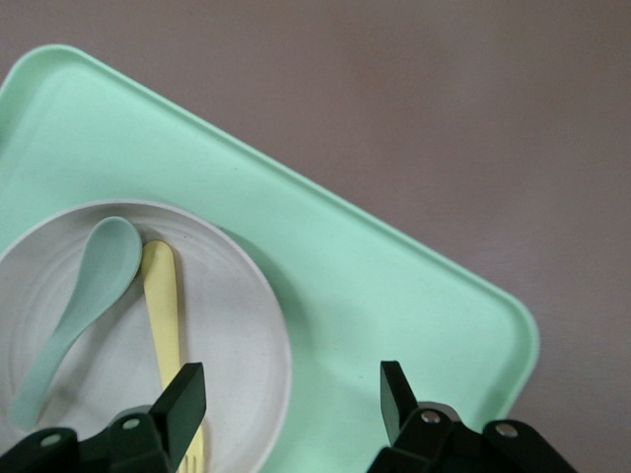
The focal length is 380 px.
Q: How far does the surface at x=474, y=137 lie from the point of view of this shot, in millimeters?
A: 250
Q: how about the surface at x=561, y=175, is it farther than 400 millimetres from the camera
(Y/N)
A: N
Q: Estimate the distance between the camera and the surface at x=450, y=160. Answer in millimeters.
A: 250
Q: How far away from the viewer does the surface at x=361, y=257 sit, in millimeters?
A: 248
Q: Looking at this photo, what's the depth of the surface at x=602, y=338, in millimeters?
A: 245
